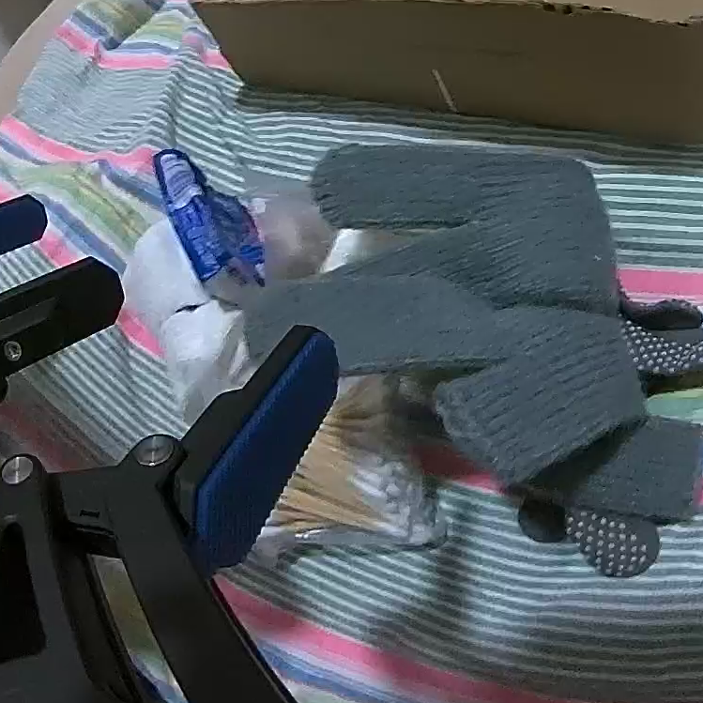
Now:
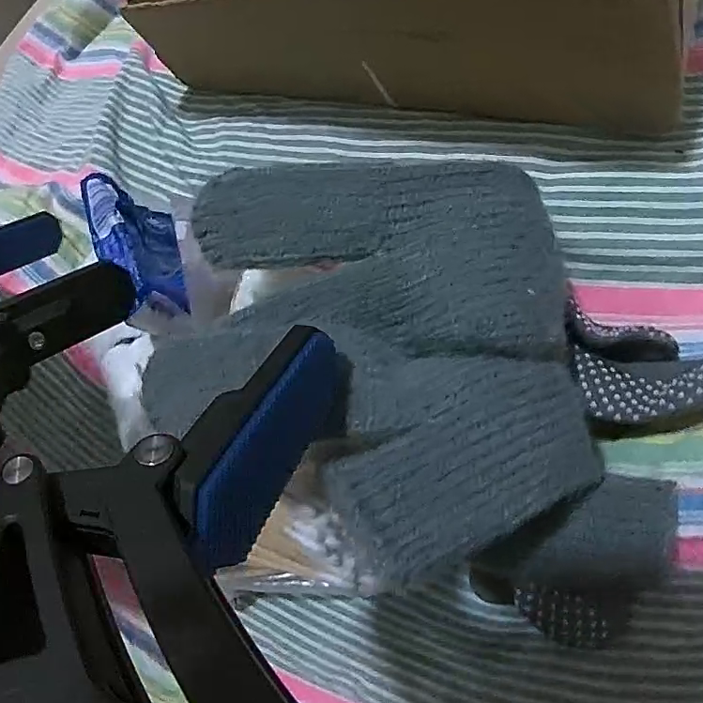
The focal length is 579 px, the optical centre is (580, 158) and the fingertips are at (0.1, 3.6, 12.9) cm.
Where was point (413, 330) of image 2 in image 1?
[500, 285]
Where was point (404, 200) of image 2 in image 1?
[495, 180]
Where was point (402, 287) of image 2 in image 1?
[492, 250]
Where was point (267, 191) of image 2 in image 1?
[377, 166]
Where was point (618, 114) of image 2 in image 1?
[654, 126]
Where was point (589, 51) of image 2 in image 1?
[641, 71]
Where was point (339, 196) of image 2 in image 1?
[441, 173]
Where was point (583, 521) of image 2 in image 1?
[627, 457]
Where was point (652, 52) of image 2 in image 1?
[692, 76]
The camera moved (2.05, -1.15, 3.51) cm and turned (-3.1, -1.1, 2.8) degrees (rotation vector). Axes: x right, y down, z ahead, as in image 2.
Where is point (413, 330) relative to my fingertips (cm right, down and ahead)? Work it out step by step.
Same point in image 1: (500, 285)
Lens distortion: too large to triangulate
Depth by eye ≈ 12.2 cm
Right of the camera ≈ -3.7 cm
Down from the camera ≈ 3.9 cm
Offset = (right, down, depth) - fingertips = (-3.7, 3.9, 12.2) - (0.1, 3.6, 12.9) = (-3.8, 0.3, -0.7) cm
Is that point where the fingertips would close? maybe
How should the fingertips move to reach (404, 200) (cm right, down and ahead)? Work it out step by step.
Same point in image 1: (495, 180)
Lens distortion: small
Without the rotation = (495, 180) rotated by (3.1, 1.1, -2.8) degrees = (507, 152)
Disparity in x = 507 - 404 = 103 px
Pixels from centre = 507 - 580 = -73 px
Depth = (focal length × move right - pixels from centre × move ahead) / disparity = (579 × 2.05 - (-73) × 3.51) / 103 = (1186.95 - (-256.23)) / 103 = 1443.18 / 103 = 14.0 cm
Right of the camera = (x - centre x) × depth / focal length = (404 - 580) × 14.0 / 579 = -4.3 cm
Down from the camera = (y - centre y) × depth / focal length = (200 - 158) × 14.0 / 579 = 1.0 cm
Offset = (right, down, depth) - fingertips = (-4.3, 1.0, 14.0) - (0.1, 3.6, 12.9) = (-4.4, -2.6, 1.1) cm
Is that point where the fingertips would close? no
